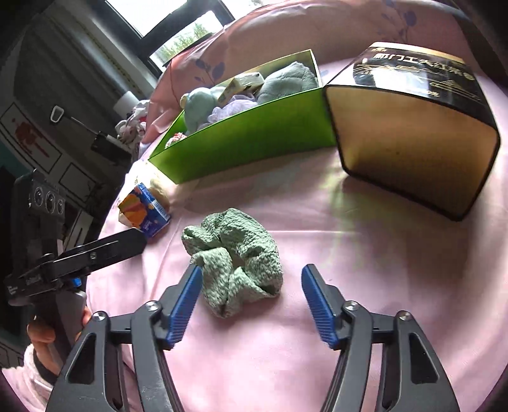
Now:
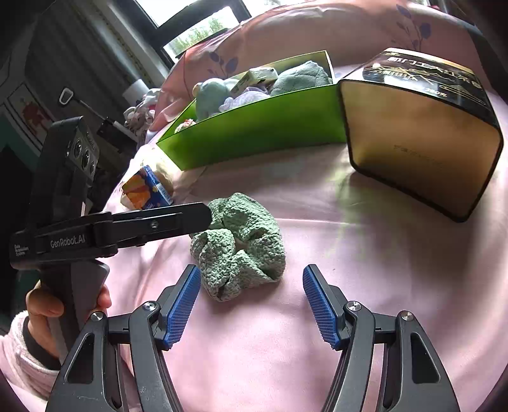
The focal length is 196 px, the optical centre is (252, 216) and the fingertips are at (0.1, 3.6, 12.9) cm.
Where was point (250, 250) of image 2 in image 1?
[248, 268]
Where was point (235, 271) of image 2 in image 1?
[233, 290]
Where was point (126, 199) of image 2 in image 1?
[124, 218]
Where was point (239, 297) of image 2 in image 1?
[239, 313]
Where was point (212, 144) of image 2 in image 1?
[203, 157]
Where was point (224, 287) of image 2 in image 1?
[225, 305]
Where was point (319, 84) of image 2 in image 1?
[306, 87]
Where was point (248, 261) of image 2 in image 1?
[246, 279]
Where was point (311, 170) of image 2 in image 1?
[303, 178]
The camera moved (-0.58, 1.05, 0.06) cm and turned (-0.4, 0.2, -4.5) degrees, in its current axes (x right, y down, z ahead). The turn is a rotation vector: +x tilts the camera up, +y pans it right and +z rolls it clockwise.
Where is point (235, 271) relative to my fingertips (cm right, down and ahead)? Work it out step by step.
In image 1: (233, 290)
Lens distortion: too large to triangulate
Depth ≈ 13.2 cm
Right of the camera = (x - centre x) × depth / focal length = (235 - 252) × 13.2 / 196 = -1.1 cm
Down from the camera = (y - centre y) × depth / focal length = (271 - 216) × 13.2 / 196 = 3.7 cm
From the fingertips = (right, down, depth) - fingertips = (-1.1, 3.7, 13.2) - (0.1, 3.6, 12.9) = (-1.2, 0.1, 0.3) cm
Would the fingertips close on that exact spot? yes
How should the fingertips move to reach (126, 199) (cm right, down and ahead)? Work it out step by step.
In image 1: (124, 218)
Lens distortion: too large to triangulate
Depth ≈ 26.9 cm
Right of the camera ≈ -20.4 cm
Down from the camera ≈ -2.8 cm
From the fingertips = (right, down, depth) - fingertips = (-20.4, -2.8, 26.9) - (0.1, 3.6, 12.9) = (-20.5, -6.4, 14.0) cm
Would the fingertips close on that exact spot? no
